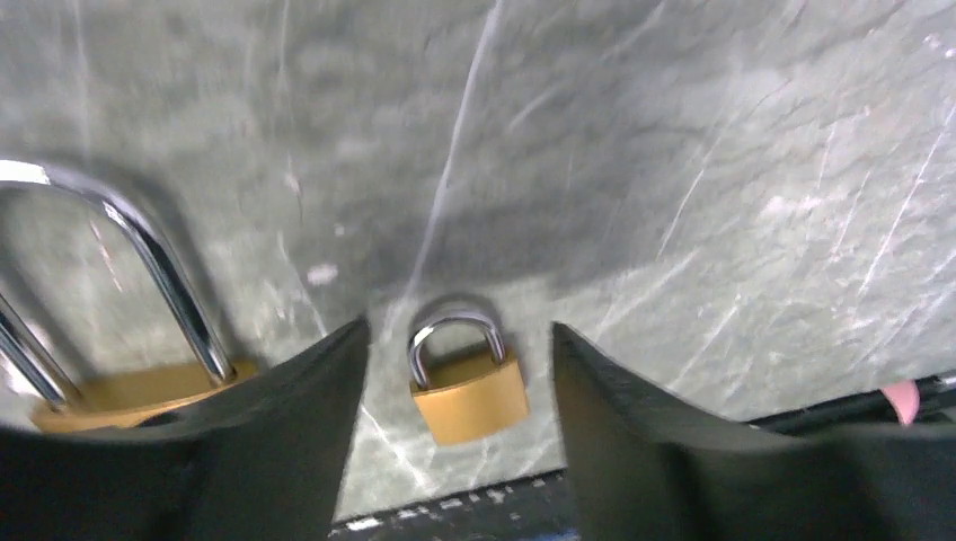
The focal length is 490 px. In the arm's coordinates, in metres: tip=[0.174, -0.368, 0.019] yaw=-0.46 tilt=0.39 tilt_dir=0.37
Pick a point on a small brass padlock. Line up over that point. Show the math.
Small brass padlock: at (469, 395)
Going straight down, the gripper lands at: (451, 315)
Error right in the image ≈ 0.003 m
Error up in the image ≈ -0.026 m
Image right, in the arm's axes = (cos(yaw), sin(yaw)) = (cos(-0.46), sin(-0.46)) = (0.896, -0.444)
Image up, in the arm's axes = (-sin(yaw), cos(yaw)) = (0.444, 0.896)
Move = error right * image right + error up * image up = 0.003 * (0.896, -0.444) + (-0.026) * (0.444, 0.896) = (-0.009, -0.025) m
Target = tip + move = (0.174, -0.368) + (-0.009, -0.025) = (0.165, -0.393) m
Distance to move = sqrt((-0.009)^2 + (-0.025)^2) = 0.027 m
Lined up before the move (within 0.02 m)? 0.027 >= 0.02, so no
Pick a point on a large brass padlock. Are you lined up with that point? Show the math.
Large brass padlock: at (114, 400)
Going straight down, the gripper lands at: (451, 315)
Error right in the image ≈ -0.097 m
Error up in the image ≈ -0.005 m
Image right, in the arm's axes = (cos(yaw), sin(yaw)) = (cos(-0.46), sin(-0.46)) = (0.896, -0.444)
Image up, in the arm's axes = (-sin(yaw), cos(yaw)) = (0.444, 0.896)
Move = error right * image right + error up * image up = -0.097 * (0.896, -0.444) + (-0.005) * (0.444, 0.896) = (-0.089, 0.039) m
Target = tip + move = (0.174, -0.368) + (-0.089, 0.039) = (0.085, -0.329) m
Distance to move = sqrt((-0.089)^2 + 0.039^2) = 0.097 m
Lined up (within 0.02 m)? 0.097 >= 0.02, so no
